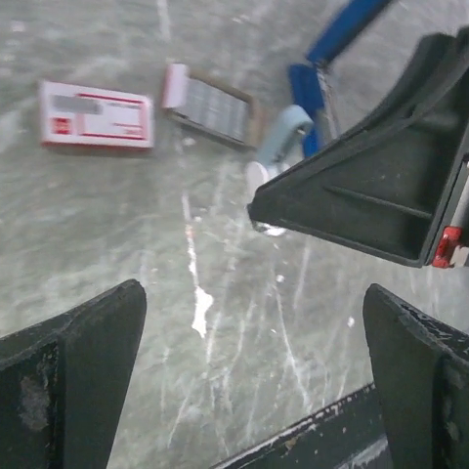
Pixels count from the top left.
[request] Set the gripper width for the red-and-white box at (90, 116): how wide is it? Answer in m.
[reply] That'd be about 0.037m.
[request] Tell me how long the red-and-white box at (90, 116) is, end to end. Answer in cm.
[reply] Somewhere around 6.9cm.
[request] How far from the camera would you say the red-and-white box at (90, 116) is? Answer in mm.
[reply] Roughly 267mm from the viewpoint.
